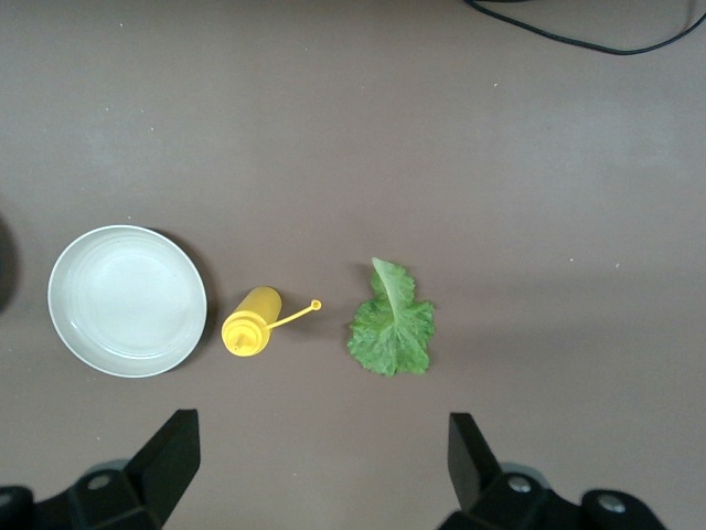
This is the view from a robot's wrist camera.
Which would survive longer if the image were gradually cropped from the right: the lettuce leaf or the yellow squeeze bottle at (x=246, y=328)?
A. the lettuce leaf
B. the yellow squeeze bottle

B

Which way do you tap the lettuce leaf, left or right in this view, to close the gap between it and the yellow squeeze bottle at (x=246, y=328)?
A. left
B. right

A

